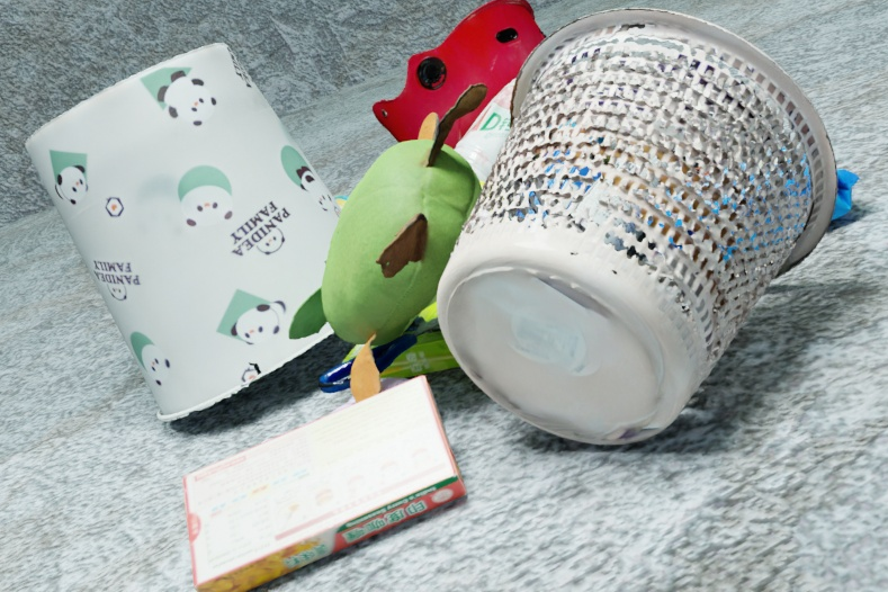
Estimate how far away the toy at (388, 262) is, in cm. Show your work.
Opposite edges: (482, 83), (348, 387)
Real size: about 22.6 cm
Size in pixels = sqrt((482 - 348)^2 + (387 - 83)^2) = 332 px
Focal length: about 1030 px
Depth = focal length * real size / size in pixels = 1030 * 22.6 / 332 = 70.1 cm
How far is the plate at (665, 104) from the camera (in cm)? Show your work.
Opposite edges: (583, 102), (754, 112)
Real size: about 17.4 cm
Size in pixels = sqrt((754 - 583)^2 + (112 - 102)^2) = 171 px
Depth = focal length * real size / size in pixels = 1030 * 17.4 / 171 = 104.8 cm
